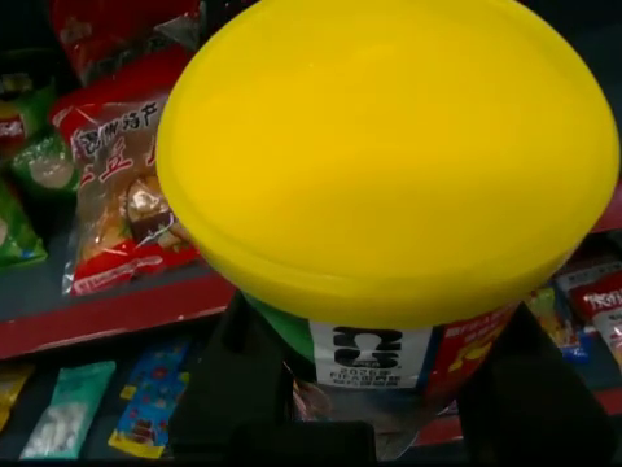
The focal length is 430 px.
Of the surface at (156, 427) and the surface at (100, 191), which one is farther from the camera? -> The surface at (156, 427).
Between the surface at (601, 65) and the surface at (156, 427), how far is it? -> ~854 millimetres.
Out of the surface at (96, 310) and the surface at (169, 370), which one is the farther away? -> The surface at (169, 370).
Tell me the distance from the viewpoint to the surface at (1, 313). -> ~475 millimetres.
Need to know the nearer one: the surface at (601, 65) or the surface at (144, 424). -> The surface at (601, 65).
